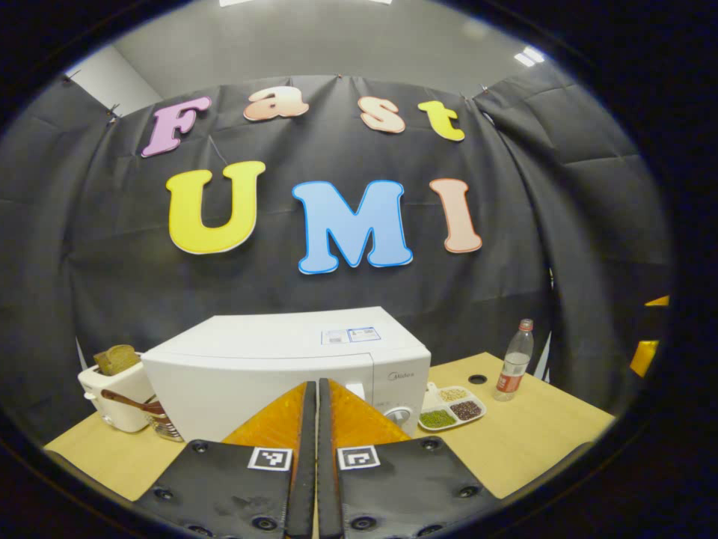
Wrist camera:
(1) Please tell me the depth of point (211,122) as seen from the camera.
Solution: ~0.66 meters.
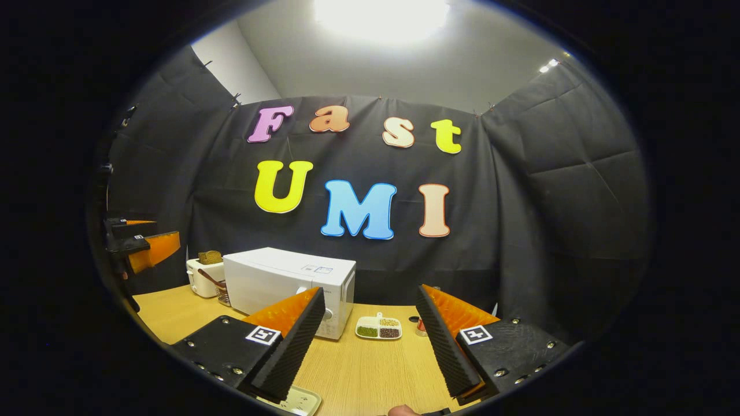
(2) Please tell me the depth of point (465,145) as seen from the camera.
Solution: ~1.00 meters.
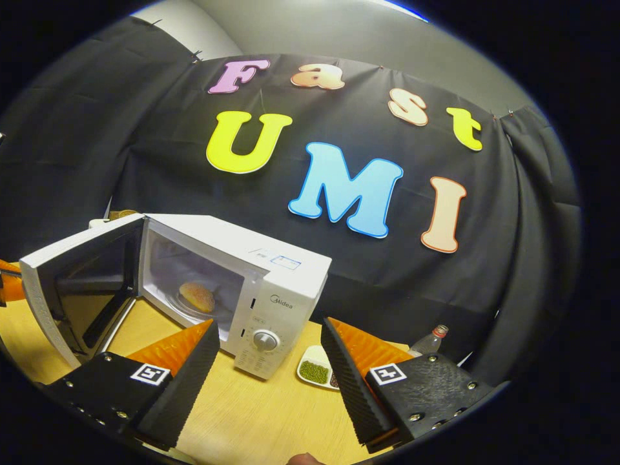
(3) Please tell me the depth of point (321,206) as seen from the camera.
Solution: ~0.72 meters.
